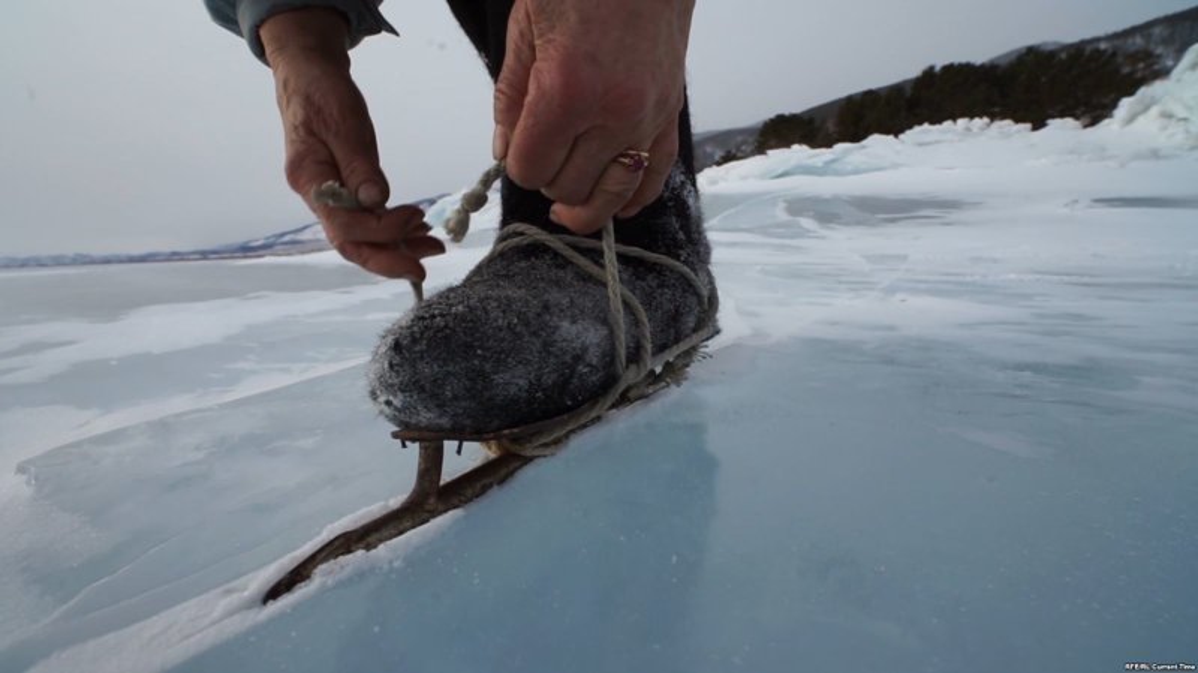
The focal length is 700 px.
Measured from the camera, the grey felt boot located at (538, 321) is 44.4 cm away.
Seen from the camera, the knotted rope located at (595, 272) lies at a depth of 50.2 cm.
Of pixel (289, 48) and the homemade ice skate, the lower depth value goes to the homemade ice skate.
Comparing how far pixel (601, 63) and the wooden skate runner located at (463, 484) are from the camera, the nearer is pixel (601, 63).
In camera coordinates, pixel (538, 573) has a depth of 37.2 cm.
